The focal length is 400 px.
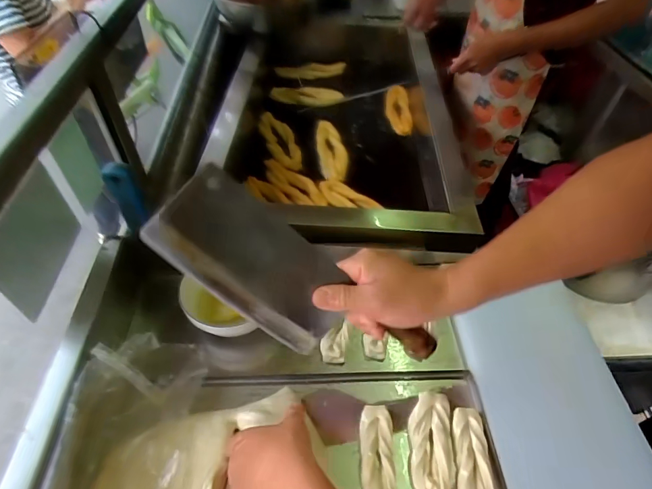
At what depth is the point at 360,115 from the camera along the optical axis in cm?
123.9

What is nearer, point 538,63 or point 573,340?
point 573,340

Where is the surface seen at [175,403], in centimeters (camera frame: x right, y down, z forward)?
(-18.3, 19.3, 48.4)

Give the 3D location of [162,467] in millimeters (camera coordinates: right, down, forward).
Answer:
(-170, 232, 415)

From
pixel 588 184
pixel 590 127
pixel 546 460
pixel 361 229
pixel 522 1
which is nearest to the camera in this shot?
pixel 588 184

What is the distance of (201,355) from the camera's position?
0.519 metres

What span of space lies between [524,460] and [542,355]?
14.4 centimetres

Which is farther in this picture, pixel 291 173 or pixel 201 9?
pixel 201 9

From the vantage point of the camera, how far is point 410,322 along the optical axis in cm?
36.4

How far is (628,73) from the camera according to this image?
1357 millimetres

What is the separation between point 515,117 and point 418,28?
1.362 ft

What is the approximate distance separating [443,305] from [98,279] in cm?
42.2

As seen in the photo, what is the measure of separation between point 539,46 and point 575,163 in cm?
79.3

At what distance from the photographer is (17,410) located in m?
1.597

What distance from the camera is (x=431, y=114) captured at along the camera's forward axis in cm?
132.3

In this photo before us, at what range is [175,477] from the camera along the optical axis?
411 millimetres

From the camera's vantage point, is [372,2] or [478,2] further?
[372,2]

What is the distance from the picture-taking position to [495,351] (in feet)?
1.934

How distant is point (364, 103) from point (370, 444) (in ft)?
3.410

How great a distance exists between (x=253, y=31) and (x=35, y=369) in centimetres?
162.4

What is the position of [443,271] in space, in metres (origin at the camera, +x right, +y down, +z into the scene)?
(0.109, 0.025, 0.371)

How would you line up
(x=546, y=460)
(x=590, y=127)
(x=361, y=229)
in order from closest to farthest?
(x=546, y=460) < (x=361, y=229) < (x=590, y=127)

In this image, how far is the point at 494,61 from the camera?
0.986m
